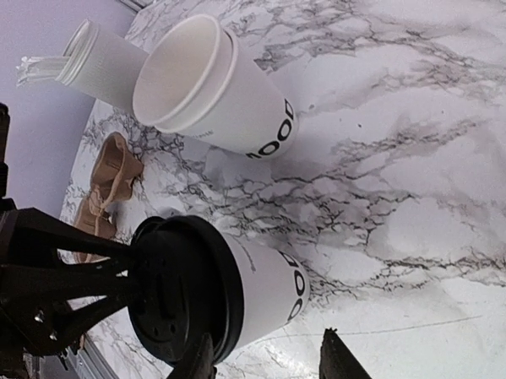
you need to point at the white cup located at (x=201, y=90) - up or down in your camera picture?
A) up B) down
=> A)
Compute the distance along the gripper's forward axis from the finger tips to the white cup located at (x=201, y=90).
A) 0.052 m B) 0.025 m C) 0.108 m D) 0.012 m
=> C)
Which way to the white cup located at (x=201, y=90) from the tool tip, left or right?
A) right B) left
=> B)
